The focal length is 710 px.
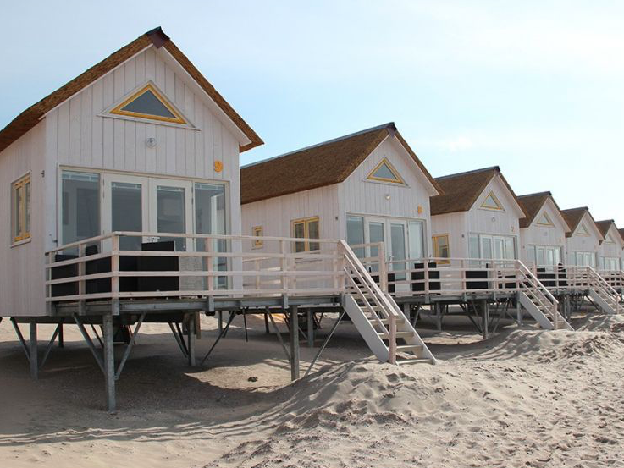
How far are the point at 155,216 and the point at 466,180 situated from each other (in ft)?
56.9

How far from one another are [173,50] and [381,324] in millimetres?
7014

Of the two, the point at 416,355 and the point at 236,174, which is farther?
the point at 236,174

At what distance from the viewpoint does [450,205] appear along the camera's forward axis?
88.5ft

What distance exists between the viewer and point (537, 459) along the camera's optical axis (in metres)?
8.06

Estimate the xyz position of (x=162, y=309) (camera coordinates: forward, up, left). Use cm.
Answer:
(1169, -124, 246)

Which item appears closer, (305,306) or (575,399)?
(575,399)

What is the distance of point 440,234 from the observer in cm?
2724

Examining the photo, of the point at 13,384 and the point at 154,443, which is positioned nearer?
the point at 154,443

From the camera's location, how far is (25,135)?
47.8ft

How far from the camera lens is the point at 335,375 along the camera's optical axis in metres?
11.6

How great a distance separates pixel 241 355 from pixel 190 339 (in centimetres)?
219

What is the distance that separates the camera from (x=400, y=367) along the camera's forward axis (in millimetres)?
11223

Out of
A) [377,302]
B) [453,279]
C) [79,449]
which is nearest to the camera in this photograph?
[79,449]

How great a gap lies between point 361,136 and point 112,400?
514 inches

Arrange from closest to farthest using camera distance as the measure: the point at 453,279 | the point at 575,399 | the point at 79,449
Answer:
the point at 79,449 → the point at 575,399 → the point at 453,279

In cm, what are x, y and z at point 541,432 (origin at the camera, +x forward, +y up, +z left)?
(919, -258, -297)

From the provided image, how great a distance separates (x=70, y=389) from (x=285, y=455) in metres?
6.26

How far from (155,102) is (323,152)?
9.19 metres

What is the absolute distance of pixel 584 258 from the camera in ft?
128

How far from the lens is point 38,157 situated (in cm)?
1372

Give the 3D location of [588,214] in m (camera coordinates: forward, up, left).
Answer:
(39.56, 1.09, -15.47)

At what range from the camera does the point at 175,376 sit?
15212 millimetres
